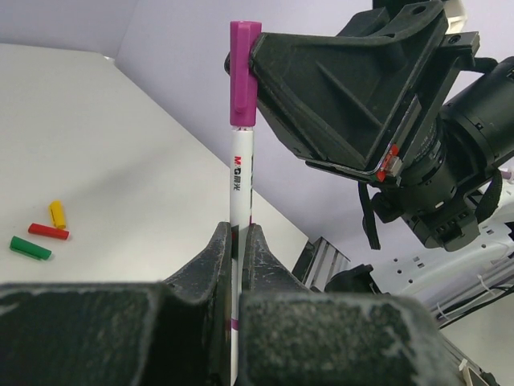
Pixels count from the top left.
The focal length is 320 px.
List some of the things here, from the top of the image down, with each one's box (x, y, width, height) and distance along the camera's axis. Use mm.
- yellow cylindrical block: [49, 200, 18, 29], 400 mm
- red cylindrical block: [28, 224, 41, 16], 367 mm
- green cylindrical block: [10, 236, 42, 25], 343 mm

